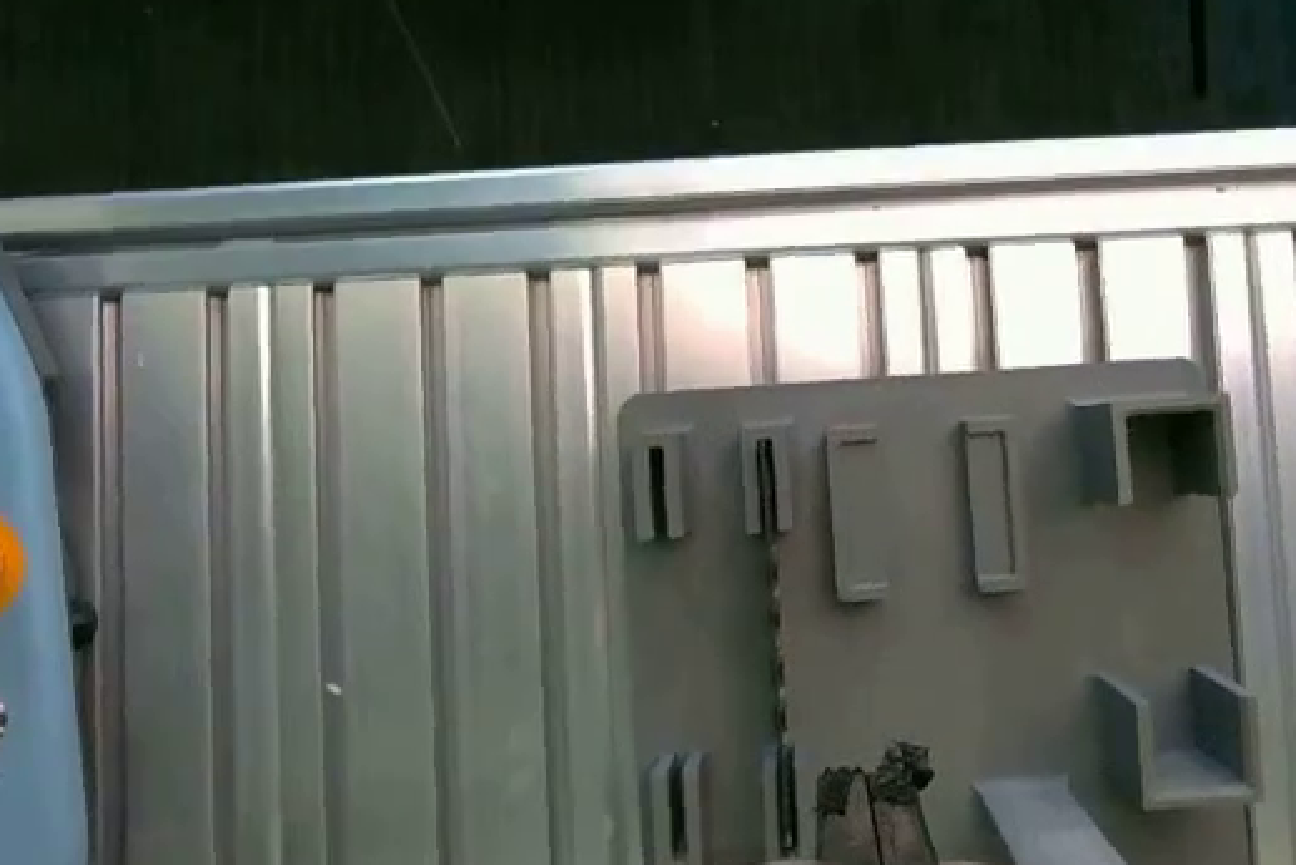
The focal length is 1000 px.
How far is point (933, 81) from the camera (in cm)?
116.9
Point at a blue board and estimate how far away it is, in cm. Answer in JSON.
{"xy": [38, 803], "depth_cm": 31.5}
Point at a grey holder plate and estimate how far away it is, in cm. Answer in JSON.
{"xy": [1003, 577], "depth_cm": 33.4}
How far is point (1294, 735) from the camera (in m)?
0.349
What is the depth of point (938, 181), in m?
0.360
